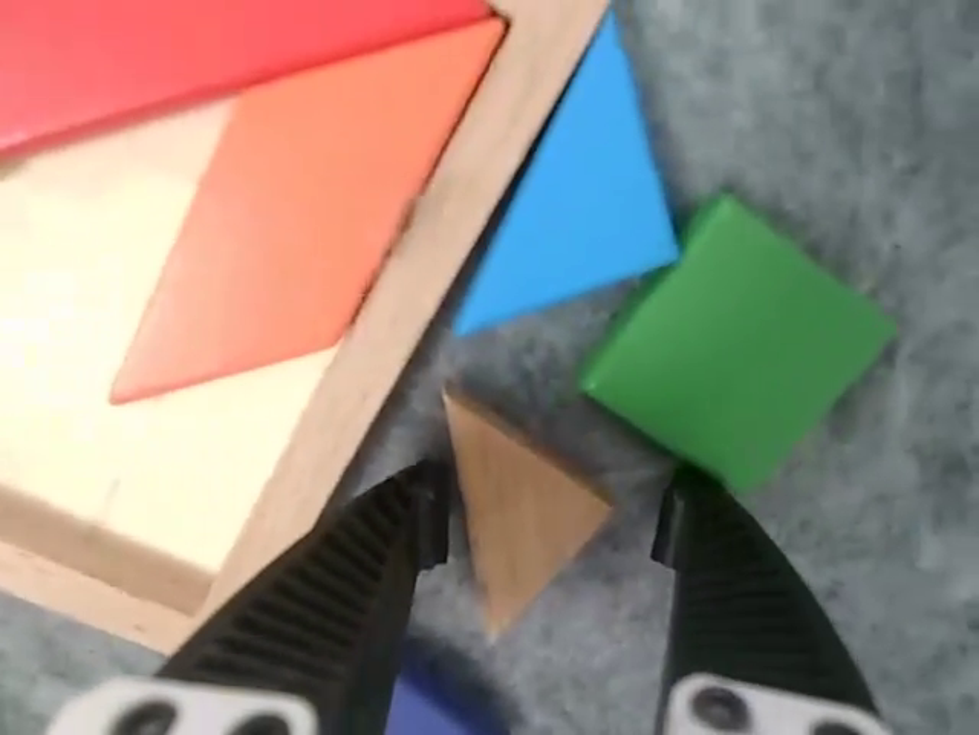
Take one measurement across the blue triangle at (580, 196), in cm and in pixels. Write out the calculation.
Physical size: about 2.3 cm
Opposite edges: (527, 170), (674, 242)
Apparent size = sqrt((674 - 527)^2 + (242 - 170)^2) = 164 px
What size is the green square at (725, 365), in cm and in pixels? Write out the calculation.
Physical size: about 3.4 cm
Opposite edges: (666, 444), (806, 259)
Apparent size = sqrt((806 - 666)^2 + (444 - 259)^2) = 232 px
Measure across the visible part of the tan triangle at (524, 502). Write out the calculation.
Physical size: about 2.1 cm
Opposite edges: (467, 513), (597, 490)
Apparent size = sqrt((597 - 467)^2 + (513 - 490)^2) = 132 px
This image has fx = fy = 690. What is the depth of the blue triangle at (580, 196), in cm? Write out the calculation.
Distance = focal length * physical size / apparent size = 690 * 2.3 / 164 = 9.7 cm
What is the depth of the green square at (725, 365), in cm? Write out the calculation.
Distance = focal length * physical size / apparent size = 690 * 3.4 / 232 = 10.1 cm
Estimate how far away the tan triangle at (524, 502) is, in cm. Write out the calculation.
Distance = focal length * physical size / apparent size = 690 * 2.1 / 132 = 11.0 cm
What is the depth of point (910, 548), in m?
0.127
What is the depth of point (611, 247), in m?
0.097
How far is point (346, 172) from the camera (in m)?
0.091
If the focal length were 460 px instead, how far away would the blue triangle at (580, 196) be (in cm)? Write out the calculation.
Distance = focal length * physical size / apparent size = 460 * 2.3 / 164 = 6.5 cm
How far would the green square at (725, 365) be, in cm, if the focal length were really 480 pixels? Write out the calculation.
Distance = focal length * physical size / apparent size = 480 * 3.4 / 232 = 7.0 cm
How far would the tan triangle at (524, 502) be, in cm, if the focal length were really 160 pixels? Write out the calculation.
Distance = focal length * physical size / apparent size = 160 * 2.1 / 132 = 2.5 cm
